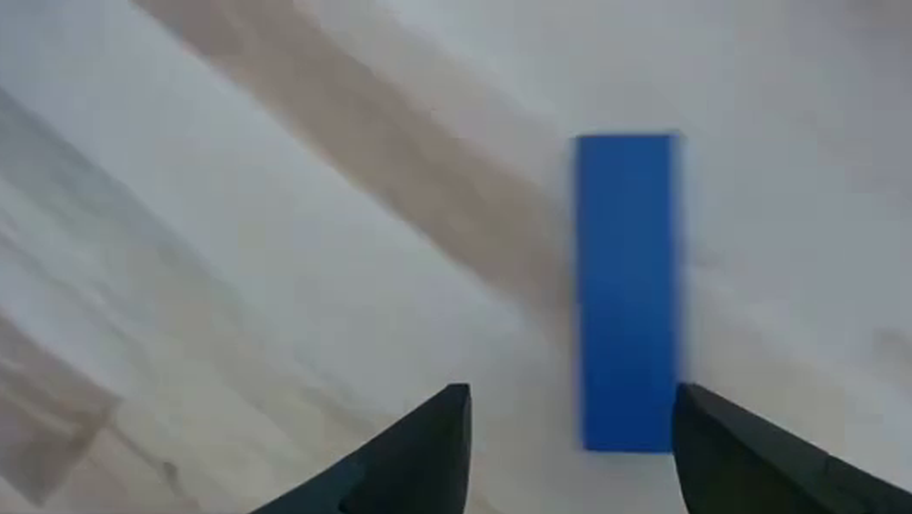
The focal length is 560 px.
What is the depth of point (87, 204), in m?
0.158
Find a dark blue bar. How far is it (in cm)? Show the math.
Pixel: (628, 290)
Endpoints: (626, 133), (630, 452)
Span in pixels = √((630 - 626)² + (452 - 133)²) = 319 px
Physical span ≈ 7.4 cm
Depth = focal length × physical span / span in pixels = 560 × 7.4 / 319 = 13.0 cm
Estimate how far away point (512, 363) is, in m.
0.145
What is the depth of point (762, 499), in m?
0.072
